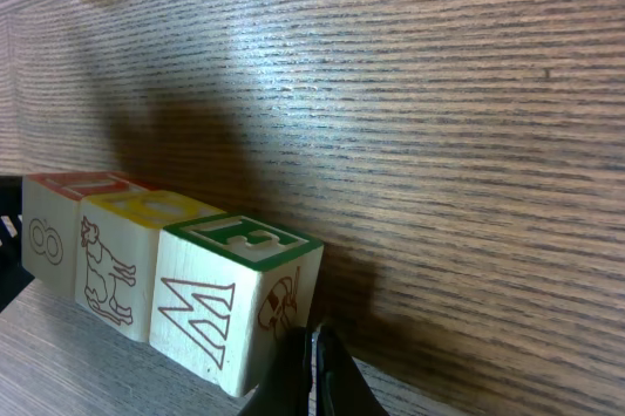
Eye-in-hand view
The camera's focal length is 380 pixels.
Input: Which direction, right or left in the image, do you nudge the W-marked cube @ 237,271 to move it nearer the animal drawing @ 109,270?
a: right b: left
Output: b
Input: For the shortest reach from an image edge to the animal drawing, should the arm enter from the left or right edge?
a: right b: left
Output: b
